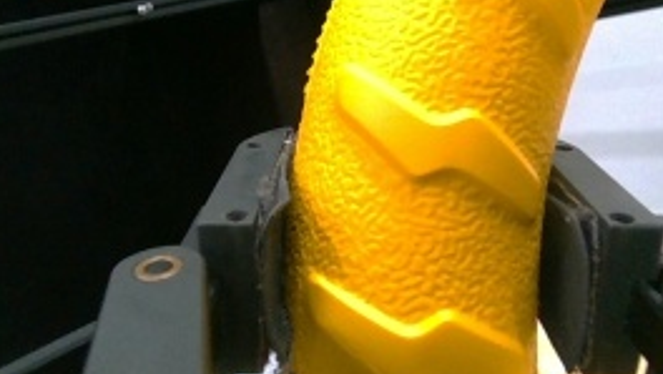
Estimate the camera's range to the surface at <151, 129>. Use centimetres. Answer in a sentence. The surface at <151, 129> appears at a camera distance of 113.1 centimetres.
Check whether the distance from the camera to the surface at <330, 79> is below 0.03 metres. Nope
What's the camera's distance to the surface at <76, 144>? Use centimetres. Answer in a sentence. The camera sees the surface at <76, 144> at a depth of 102.9 centimetres.
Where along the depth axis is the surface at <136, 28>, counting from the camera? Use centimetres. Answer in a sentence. Relative to the camera, the surface at <136, 28> sits at a depth of 108.8 centimetres.
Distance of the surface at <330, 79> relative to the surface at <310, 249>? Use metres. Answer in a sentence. The real-world distance between the surface at <310, 249> and the surface at <330, 79> is approximately 0.025 metres.
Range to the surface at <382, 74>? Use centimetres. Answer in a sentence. From where the picture was taken, the surface at <382, 74> is about 7.0 centimetres away.
